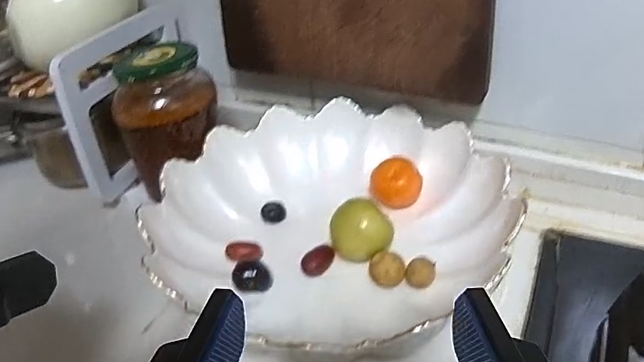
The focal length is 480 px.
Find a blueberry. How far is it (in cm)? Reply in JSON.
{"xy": [248, 274], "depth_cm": 33.6}
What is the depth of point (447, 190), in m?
0.411
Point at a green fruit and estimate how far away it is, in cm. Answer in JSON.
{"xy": [360, 232], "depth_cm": 34.6}
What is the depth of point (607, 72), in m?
0.358
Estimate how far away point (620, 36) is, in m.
0.337
